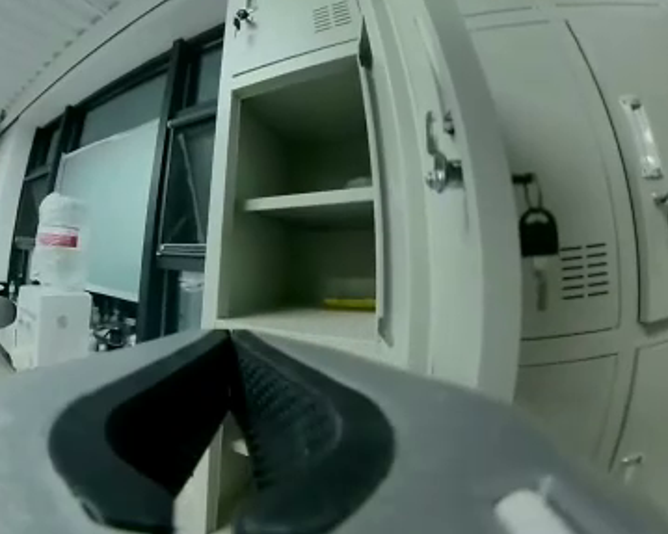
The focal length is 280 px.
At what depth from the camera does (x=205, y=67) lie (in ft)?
4.86

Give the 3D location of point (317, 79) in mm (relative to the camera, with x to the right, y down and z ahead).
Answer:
(-10, -330, 439)

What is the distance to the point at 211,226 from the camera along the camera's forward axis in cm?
44.1

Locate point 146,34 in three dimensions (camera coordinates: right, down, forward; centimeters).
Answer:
(-119.1, -158.0, 118.6)

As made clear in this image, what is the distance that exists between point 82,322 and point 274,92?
1.40 metres

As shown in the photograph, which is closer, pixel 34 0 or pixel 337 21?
pixel 337 21

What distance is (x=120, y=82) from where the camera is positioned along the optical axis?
156.1 cm

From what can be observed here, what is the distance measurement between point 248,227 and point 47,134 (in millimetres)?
3755

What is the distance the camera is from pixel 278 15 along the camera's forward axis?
41.3 centimetres

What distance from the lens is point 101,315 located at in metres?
1.75

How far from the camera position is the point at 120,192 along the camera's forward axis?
153.3 cm

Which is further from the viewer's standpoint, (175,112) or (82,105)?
(82,105)

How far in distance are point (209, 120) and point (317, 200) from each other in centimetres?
128.9

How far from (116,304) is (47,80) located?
94.21 inches

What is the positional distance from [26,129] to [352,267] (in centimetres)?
410.0

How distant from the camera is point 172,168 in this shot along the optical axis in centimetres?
136.0

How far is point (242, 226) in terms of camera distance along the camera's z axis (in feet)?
1.61

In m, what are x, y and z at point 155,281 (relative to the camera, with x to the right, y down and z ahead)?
(-0.947, 0.126, 1.349)

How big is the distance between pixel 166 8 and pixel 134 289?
187.6 centimetres

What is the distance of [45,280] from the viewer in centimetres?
89.0

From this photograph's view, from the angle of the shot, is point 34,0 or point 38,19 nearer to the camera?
point 34,0

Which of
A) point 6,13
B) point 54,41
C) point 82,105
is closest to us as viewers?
point 6,13

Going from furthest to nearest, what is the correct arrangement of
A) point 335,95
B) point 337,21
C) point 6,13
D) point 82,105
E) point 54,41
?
1. point 82,105
2. point 54,41
3. point 6,13
4. point 335,95
5. point 337,21
